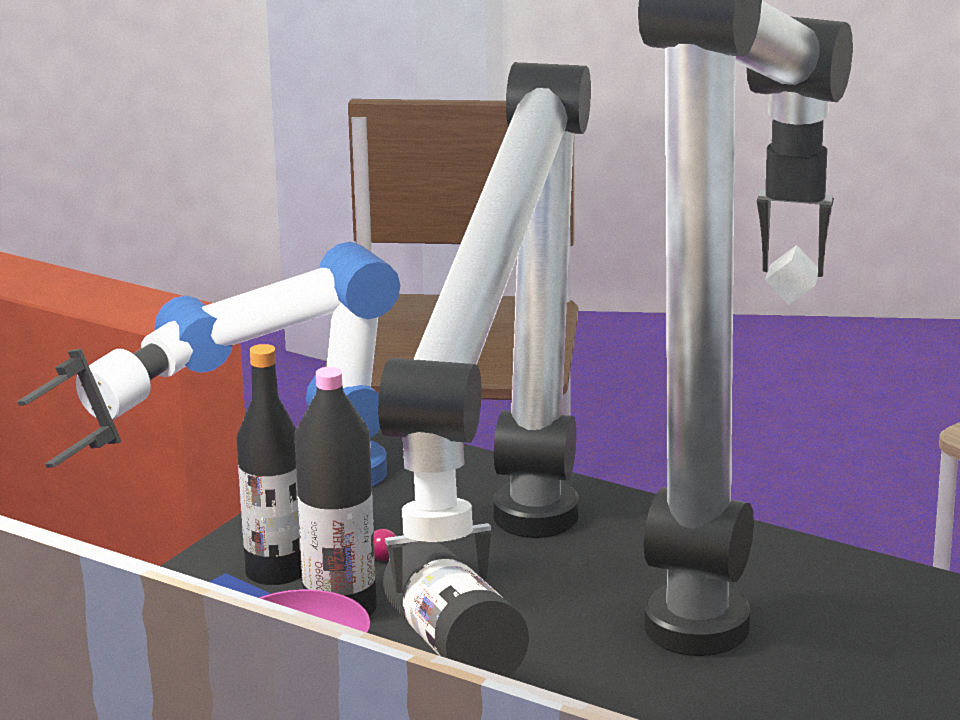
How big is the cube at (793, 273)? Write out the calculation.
Actual size ≈ 5.8 cm
Endpoints: (776, 290), (809, 259)
Apparent size = √((809 − 776)² + (290 − 259)²) = 45 px
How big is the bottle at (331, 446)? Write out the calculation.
Actual size ≈ 27.6 cm
Endpoints: (328, 367), (339, 593)
Apparent size = √((339 − 328)² + (593 − 367)²) = 226 px
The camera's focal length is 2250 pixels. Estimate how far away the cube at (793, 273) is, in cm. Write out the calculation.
Distance = focal length × actual size ÷ apparent size = 2250 × 5.8 ÷ 45 = 290.0 cm
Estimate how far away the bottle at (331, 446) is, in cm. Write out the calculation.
Distance = focal length × actual size ÷ apparent size = 2250 × 27.6 ÷ 226 = 274.8 cm
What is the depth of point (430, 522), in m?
2.352
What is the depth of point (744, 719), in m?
2.482
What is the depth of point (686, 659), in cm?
259.8
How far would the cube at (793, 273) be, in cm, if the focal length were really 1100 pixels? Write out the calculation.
Distance = focal length × actual size ÷ apparent size = 1100 × 5.8 ÷ 45 = 141.8 cm
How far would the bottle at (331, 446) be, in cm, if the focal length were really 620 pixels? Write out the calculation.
Distance = focal length × actual size ÷ apparent size = 620 × 27.6 ÷ 226 = 75.7 cm
